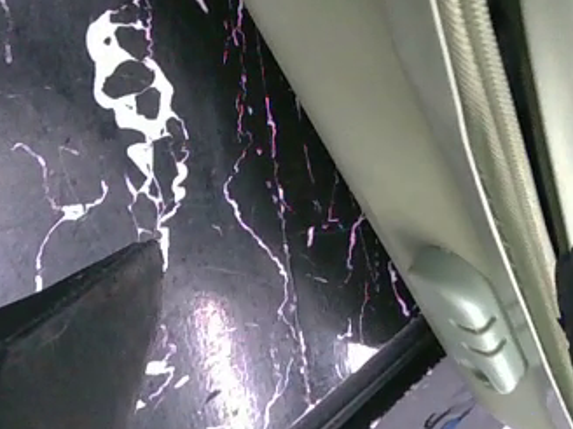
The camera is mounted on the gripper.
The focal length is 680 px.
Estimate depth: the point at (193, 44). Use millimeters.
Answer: 225 millimeters
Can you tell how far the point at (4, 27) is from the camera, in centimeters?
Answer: 18.4 centimeters
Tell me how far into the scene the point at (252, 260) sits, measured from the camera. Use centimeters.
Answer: 27.4 centimeters
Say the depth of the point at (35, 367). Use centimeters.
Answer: 9.8 centimeters
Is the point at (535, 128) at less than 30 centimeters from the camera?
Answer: yep
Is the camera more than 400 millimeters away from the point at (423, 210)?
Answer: nope
